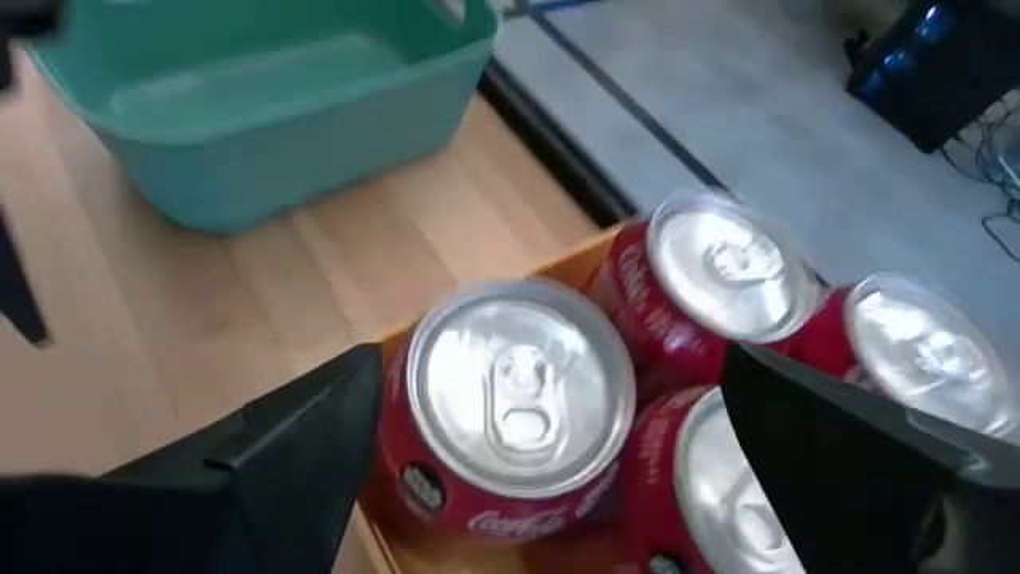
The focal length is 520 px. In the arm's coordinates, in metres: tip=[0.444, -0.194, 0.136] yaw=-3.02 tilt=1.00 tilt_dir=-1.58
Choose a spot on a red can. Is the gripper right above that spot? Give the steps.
Red can: at (507, 399)
Going straight down, the gripper lands at: (544, 403)
Gap right in the picture ≈ -0.009 m
Gap up in the picture ≈ 0.000 m
Picture right, in the arm's axes = (cos(yaw), sin(yaw)) = (cos(-3.02), sin(-3.02)) = (-0.993, -0.121)
Picture up, in the arm's axes = (-sin(yaw), cos(yaw)) = (0.121, -0.993)
Move = gap right × picture right + gap up × picture up = -0.009 × (-0.993, -0.121) + 0.000 × (0.121, -0.993) = (0.009, 0.001) m
Target = tip + move = (0.444, -0.194) + (0.009, 0.001) = (0.453, -0.193) m
Distance to move = √(0.009² + 0.001²) = 0.009 m
Lined up (within 0.02 m)? 0.009 < 0.02, so yes
